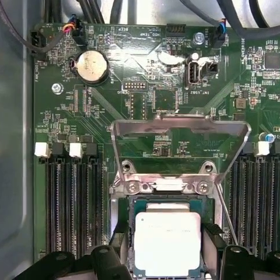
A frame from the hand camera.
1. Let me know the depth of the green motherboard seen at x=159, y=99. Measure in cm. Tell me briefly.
Looks like 16 centimetres.
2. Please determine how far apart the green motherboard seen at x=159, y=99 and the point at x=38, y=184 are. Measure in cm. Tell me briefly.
Approximately 10 centimetres.
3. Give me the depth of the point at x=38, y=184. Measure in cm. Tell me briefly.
16 centimetres.
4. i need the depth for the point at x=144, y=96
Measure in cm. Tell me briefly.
The point at x=144, y=96 sits about 16 centimetres away.
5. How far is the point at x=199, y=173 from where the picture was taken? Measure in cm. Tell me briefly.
It's roughly 16 centimetres from the lens.
